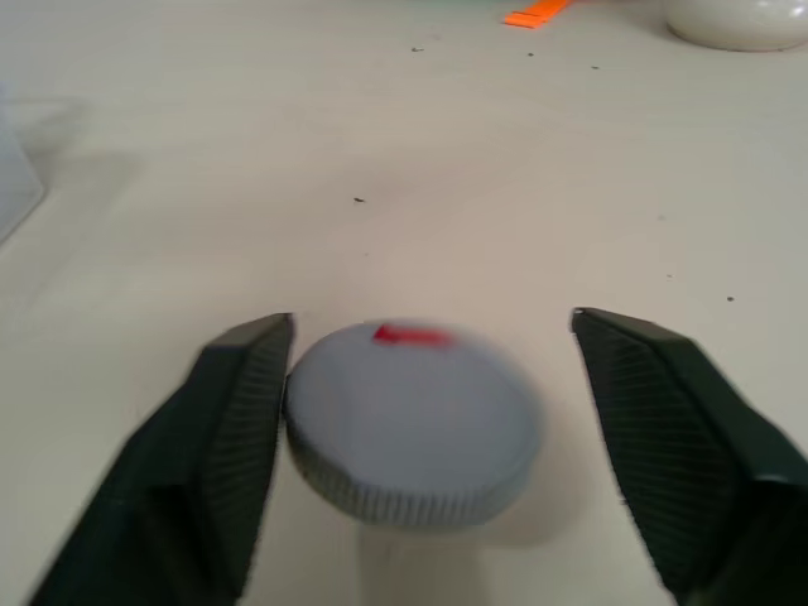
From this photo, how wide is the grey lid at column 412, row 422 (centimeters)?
It's about 4.4 cm across.

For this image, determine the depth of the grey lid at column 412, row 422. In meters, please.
The camera is 0.084 m from the grey lid at column 412, row 422.

